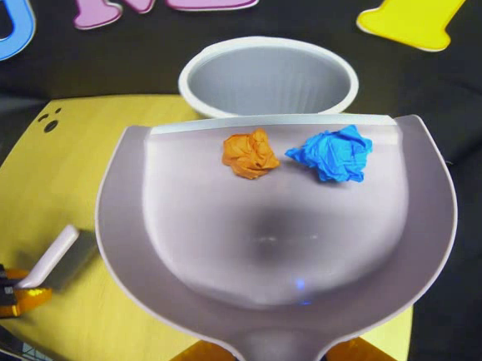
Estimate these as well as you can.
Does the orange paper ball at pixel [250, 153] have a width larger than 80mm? No
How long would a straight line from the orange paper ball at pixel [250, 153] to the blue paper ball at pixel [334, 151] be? 54mm
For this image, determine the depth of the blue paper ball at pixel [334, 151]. 156mm
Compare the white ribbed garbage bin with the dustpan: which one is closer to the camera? The dustpan
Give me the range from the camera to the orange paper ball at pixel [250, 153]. 169mm
